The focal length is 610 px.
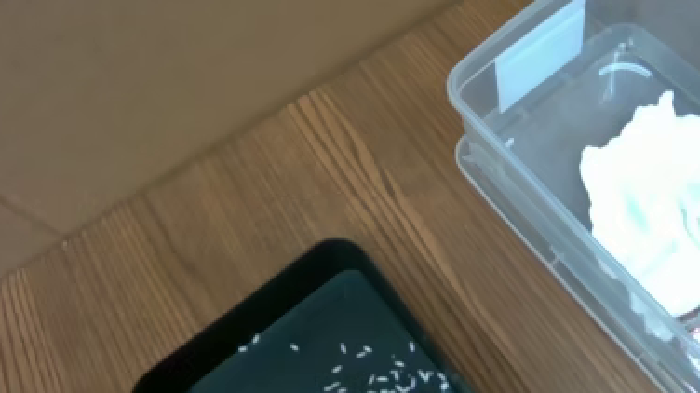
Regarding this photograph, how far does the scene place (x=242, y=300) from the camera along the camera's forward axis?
0.43 meters

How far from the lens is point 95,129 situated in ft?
1.48

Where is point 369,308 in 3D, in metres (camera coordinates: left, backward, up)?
(-0.015, -0.430, -0.080)

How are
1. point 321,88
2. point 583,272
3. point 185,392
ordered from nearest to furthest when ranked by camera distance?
point 583,272, point 185,392, point 321,88

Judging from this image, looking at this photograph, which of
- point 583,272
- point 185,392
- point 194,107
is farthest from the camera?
point 194,107

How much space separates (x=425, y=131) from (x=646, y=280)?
0.667 feet

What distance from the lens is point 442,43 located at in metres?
0.52

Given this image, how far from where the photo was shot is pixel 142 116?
0.46m

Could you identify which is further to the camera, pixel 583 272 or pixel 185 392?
pixel 185 392

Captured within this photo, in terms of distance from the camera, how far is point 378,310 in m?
0.43

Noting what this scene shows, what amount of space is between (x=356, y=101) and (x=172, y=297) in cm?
21.1

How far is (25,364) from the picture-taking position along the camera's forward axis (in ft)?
1.58

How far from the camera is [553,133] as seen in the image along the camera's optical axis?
17.61 inches

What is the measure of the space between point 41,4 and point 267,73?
0.532 ft

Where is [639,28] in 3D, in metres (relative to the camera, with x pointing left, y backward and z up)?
(-0.224, -0.448, 0.130)

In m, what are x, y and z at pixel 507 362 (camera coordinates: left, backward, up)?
(-0.107, -0.394, -0.112)

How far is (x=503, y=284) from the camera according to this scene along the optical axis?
417 millimetres

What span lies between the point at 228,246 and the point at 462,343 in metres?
0.20

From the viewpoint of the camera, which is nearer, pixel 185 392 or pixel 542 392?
pixel 542 392

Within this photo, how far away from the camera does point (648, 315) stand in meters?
0.34

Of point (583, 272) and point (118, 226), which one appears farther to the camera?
point (118, 226)

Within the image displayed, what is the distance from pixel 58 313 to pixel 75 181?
0.10 meters

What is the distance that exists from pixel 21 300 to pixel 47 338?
4.2 cm
